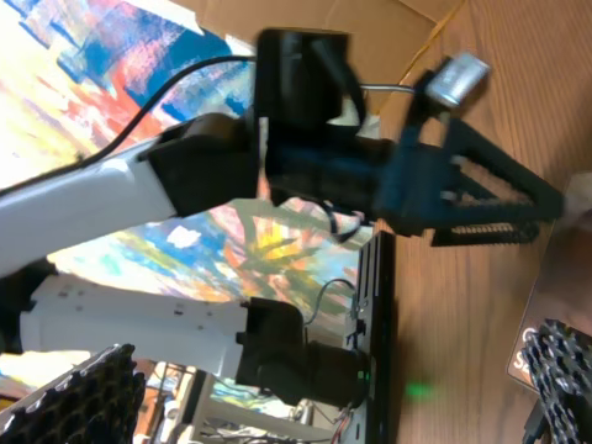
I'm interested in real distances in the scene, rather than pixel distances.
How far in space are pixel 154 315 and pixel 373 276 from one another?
0.27 metres

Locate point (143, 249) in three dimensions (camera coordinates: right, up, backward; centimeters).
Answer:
(-56.7, -10.4, -152.9)

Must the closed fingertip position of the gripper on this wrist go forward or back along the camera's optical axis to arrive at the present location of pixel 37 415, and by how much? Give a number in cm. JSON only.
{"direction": "back", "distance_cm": 2.5}

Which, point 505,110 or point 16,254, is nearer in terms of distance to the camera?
point 16,254

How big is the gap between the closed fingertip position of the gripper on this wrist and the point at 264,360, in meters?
0.31

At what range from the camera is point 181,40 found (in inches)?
33.68

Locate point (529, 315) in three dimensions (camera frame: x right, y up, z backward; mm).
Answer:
(176, -70, -290)

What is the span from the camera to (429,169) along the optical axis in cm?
22.5

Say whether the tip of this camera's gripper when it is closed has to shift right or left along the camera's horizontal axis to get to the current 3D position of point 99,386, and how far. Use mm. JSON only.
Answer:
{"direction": "left", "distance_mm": 46}

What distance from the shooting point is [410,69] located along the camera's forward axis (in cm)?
72.1

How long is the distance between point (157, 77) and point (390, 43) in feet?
1.77

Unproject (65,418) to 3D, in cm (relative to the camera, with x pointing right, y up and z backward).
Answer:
(-4.3, -3.7, -7.7)

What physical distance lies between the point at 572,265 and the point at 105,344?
387mm

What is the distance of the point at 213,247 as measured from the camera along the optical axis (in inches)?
55.97

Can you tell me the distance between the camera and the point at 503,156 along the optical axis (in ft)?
0.73

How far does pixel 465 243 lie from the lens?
1.034 feet

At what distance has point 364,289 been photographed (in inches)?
20.45

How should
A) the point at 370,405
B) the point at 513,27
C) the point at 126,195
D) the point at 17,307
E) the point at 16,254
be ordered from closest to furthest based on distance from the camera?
the point at 126,195
the point at 16,254
the point at 17,307
the point at 370,405
the point at 513,27

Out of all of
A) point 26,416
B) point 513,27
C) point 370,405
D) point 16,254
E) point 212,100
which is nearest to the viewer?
point 26,416

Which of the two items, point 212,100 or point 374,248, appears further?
point 212,100

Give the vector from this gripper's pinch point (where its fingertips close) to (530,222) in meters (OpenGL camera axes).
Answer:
(0.127, 0.034, -0.122)

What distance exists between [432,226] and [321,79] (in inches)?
4.86

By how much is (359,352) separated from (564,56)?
1.183ft

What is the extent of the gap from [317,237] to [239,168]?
1.00 metres

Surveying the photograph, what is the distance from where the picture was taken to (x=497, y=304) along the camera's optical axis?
32.6 cm

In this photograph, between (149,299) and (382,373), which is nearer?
(149,299)

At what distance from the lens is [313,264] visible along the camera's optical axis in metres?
1.39
